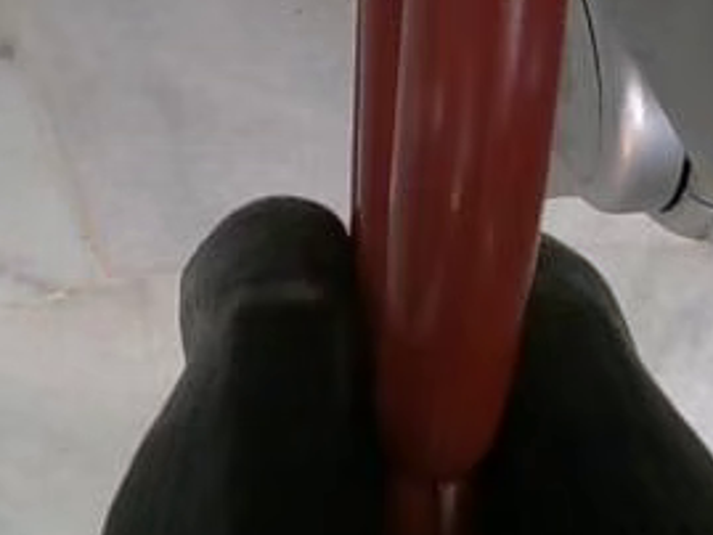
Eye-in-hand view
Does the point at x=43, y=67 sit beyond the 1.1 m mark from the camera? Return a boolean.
false
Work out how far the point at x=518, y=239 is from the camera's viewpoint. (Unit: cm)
6.1 cm
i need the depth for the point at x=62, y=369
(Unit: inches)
26.7 in
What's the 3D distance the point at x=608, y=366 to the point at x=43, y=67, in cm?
58.6 cm
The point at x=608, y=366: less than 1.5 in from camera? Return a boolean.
false
